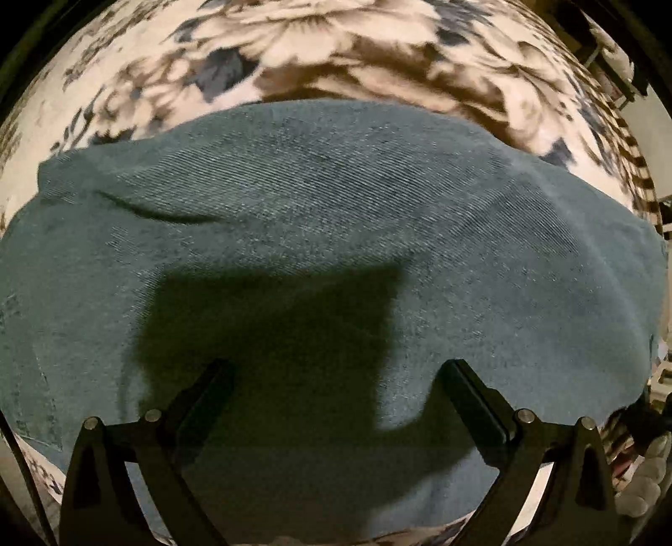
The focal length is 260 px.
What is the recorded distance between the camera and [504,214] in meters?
0.091

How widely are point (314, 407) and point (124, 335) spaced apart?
0.295 feet

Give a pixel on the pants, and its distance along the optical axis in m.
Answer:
(336,219), 0.087 m

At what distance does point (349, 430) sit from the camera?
0.091m

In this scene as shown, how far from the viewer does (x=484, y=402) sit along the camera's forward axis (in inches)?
2.85

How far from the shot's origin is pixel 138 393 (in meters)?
0.084

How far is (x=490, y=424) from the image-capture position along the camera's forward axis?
65 mm

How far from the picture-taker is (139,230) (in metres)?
0.086

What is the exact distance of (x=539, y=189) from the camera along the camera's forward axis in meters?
0.087

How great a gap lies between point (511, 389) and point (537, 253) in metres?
0.065

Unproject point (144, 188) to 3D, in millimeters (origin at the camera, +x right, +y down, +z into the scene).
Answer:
(-80, -40, 79)

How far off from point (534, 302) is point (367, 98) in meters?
0.124

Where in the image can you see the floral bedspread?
[345, 50]

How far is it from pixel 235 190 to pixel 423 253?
0.237ft

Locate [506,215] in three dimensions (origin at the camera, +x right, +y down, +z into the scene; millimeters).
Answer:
(72, -30, 91)

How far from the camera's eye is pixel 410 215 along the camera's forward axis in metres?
0.089
